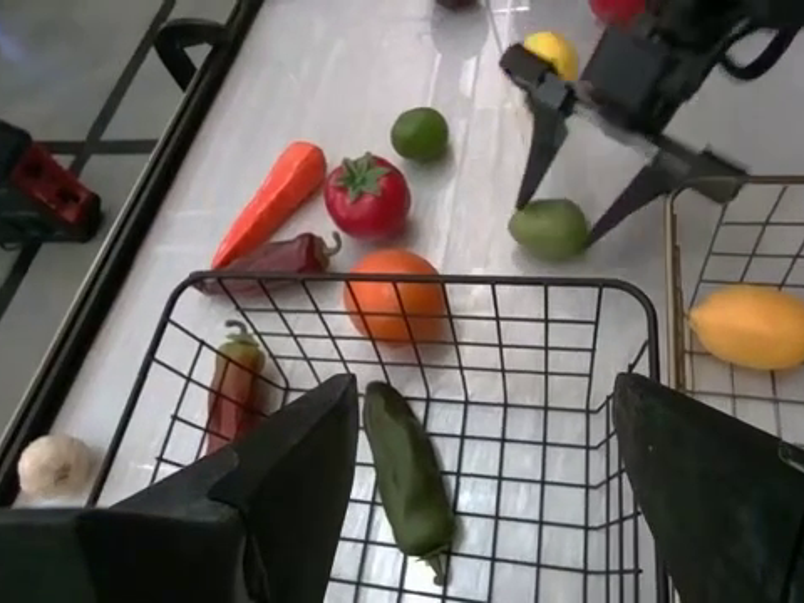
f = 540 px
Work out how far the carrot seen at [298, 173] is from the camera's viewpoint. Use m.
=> about 0.491 m
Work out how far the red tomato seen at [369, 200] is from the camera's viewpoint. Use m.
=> about 0.426 m
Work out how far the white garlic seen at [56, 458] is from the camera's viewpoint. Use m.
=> about 0.391 m
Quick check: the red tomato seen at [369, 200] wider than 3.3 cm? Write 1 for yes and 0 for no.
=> 1
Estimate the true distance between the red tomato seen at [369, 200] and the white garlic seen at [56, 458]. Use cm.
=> about 29.9 cm
